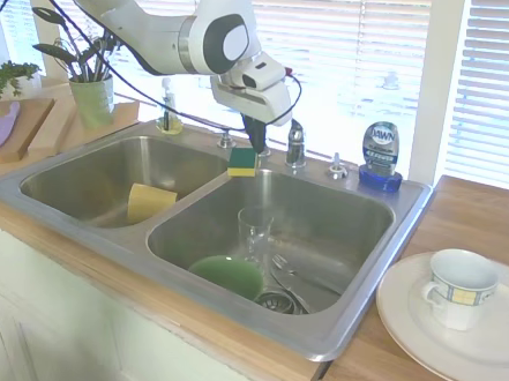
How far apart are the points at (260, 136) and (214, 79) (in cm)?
14.5
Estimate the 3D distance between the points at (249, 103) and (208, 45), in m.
0.190
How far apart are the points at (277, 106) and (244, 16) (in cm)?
15.8
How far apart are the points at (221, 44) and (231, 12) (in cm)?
7.2
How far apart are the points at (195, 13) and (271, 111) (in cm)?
20.5
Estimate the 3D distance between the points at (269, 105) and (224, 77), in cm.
9.8
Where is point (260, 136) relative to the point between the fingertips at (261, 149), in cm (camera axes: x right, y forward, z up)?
-0.4, -3.6, 2.4
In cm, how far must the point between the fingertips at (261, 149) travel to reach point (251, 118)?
8.6
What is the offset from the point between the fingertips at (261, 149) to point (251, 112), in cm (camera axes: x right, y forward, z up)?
-2.3, -8.7, 6.7
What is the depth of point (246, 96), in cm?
83.4
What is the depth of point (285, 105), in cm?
78.9
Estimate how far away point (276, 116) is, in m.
0.784
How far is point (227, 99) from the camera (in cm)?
89.3
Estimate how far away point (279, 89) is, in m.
0.777
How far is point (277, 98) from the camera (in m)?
0.775
